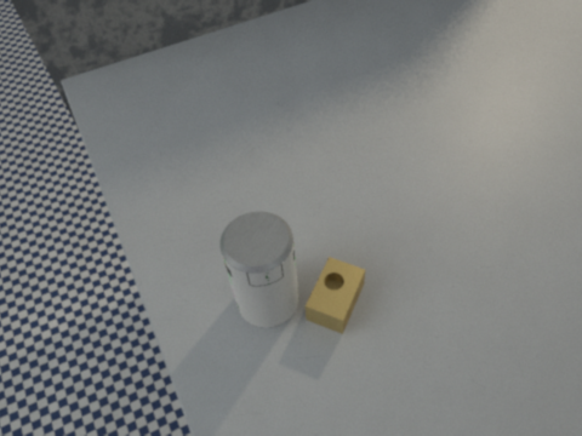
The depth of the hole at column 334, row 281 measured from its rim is 1.6 cm.
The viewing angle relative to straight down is 36 degrees.
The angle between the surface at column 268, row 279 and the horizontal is 90 degrees.
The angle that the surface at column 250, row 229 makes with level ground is 0 degrees.
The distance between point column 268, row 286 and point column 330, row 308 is 8.1 cm.
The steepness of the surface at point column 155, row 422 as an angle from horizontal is 0 degrees.
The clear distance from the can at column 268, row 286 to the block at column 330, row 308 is 1.3 cm.
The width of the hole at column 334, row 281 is 2.1 cm.
